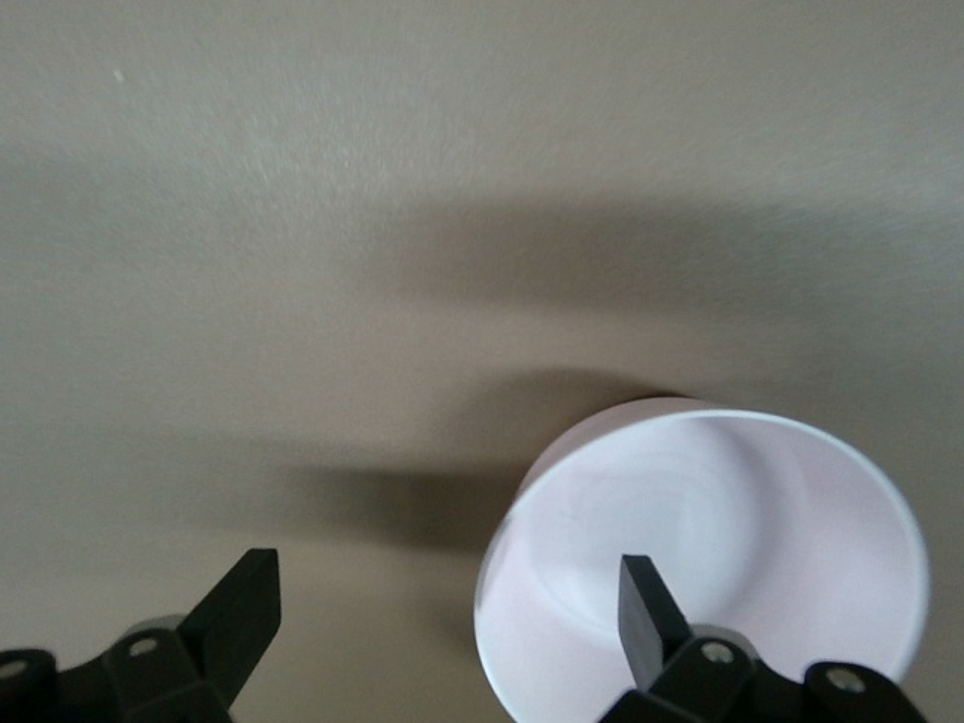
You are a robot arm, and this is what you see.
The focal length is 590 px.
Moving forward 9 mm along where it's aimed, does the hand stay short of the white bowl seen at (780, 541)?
Yes
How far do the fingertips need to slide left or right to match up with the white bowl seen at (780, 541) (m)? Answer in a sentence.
Taken left-right from the claw, the white bowl seen at (780, 541) is located 0.104 m to the right.
